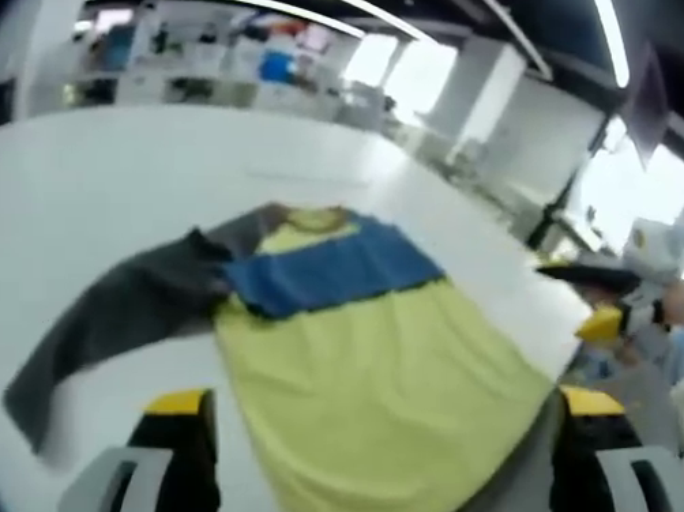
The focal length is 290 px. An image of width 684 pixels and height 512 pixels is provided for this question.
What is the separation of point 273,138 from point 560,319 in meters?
0.85

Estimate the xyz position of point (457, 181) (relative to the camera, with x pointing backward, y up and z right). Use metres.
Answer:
(-3.603, 1.022, 1.522)

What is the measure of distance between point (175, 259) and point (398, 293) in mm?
279

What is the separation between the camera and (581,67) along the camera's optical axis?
7.420 ft

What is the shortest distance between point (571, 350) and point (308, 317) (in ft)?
1.59

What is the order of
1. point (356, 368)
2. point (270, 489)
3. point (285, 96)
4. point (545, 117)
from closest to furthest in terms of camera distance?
point (270, 489) → point (356, 368) → point (285, 96) → point (545, 117)

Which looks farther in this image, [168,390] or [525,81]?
[525,81]

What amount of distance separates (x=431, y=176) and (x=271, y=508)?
1.02 meters

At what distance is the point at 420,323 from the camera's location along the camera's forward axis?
0.34 meters

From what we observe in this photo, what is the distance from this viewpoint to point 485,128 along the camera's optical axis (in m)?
3.93

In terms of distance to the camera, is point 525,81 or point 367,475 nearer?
point 367,475

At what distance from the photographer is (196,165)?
19.06 inches

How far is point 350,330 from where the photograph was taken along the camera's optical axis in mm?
296

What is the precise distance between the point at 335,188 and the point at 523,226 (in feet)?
7.41

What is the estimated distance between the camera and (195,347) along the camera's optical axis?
0.730 feet

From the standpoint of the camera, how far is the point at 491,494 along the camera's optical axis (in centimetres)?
17.1

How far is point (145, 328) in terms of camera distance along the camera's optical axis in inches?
8.29

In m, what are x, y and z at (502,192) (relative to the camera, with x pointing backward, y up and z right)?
(-4.360, 1.133, 2.708)

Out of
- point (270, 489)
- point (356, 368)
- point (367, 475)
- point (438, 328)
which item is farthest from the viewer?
point (438, 328)

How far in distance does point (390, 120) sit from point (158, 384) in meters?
2.79

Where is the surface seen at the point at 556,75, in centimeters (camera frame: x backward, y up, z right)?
(-318.4, 319.8, 346.3)

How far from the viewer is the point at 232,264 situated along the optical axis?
0.989ft

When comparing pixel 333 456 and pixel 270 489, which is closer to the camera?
pixel 270 489
